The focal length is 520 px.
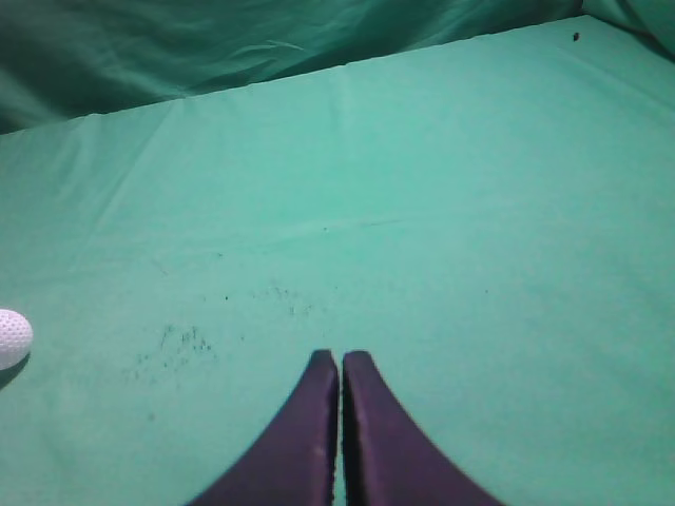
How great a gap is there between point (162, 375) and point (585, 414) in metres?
0.235

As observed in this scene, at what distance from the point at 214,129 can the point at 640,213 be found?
445mm

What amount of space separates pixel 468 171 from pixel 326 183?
0.121 meters

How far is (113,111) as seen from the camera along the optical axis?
0.768 m

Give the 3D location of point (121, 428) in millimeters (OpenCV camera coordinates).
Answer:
(-123, 109, 295)

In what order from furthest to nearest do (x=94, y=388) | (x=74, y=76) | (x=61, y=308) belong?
1. (x=74, y=76)
2. (x=61, y=308)
3. (x=94, y=388)

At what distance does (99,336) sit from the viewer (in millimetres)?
361

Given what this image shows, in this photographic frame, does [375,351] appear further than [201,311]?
No

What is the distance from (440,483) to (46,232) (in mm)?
523

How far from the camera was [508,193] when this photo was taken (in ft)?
1.262

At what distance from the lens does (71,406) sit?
1.038 feet

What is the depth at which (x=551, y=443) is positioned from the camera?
0.769 ft

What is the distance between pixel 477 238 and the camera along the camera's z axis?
1.156 ft

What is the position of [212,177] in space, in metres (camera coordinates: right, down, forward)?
(-0.125, -0.056, 0.509)

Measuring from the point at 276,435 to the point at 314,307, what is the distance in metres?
0.256

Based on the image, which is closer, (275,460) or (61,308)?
(275,460)

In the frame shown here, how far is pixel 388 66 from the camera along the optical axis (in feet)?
2.064

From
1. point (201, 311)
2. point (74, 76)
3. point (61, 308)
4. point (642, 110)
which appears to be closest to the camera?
point (201, 311)

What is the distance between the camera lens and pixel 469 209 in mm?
380

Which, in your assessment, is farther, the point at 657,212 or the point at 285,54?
the point at 285,54

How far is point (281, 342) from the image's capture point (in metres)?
0.318

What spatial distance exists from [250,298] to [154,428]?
0.101m

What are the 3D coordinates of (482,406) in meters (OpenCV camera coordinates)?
(0.070, 0.084, 0.256)
